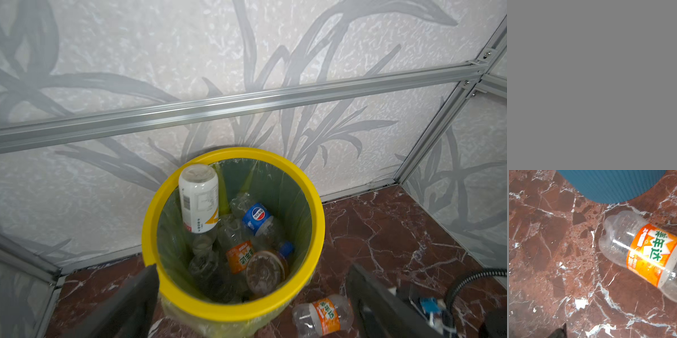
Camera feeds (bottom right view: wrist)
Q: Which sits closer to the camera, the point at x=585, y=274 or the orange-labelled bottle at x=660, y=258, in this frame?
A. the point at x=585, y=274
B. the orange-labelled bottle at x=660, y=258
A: B.
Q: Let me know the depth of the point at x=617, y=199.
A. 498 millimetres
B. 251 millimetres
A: B.
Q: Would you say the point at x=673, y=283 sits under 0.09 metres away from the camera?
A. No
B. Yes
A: A.
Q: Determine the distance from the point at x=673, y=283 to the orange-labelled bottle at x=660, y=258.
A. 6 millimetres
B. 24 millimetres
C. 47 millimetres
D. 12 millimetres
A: B.
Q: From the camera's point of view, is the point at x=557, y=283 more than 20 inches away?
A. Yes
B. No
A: B.
